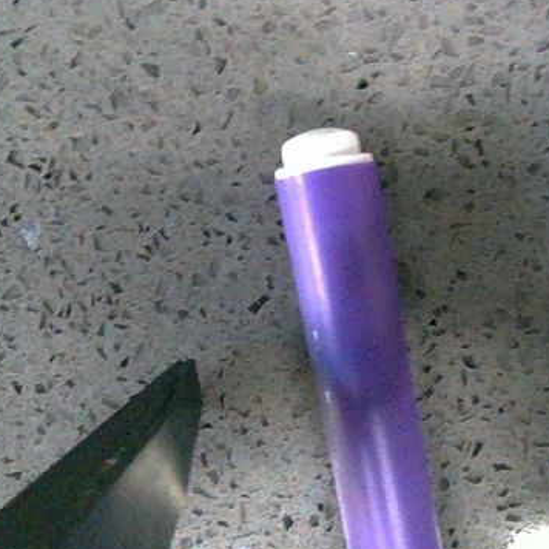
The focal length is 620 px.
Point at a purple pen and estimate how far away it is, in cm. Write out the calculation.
Location: (364, 406)
Edges: (316, 386), (410, 369)
Size in pixels = √((410 − 316)² + (386 − 369)²) = 96 px
Physical size ≈ 1.5 cm
Distance = focal length × physical size ÷ size in pixels = 620 × 1.5 ÷ 96 = 9.7 cm
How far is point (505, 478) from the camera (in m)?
0.10
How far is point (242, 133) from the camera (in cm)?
10.1
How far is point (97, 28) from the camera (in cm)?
10.1
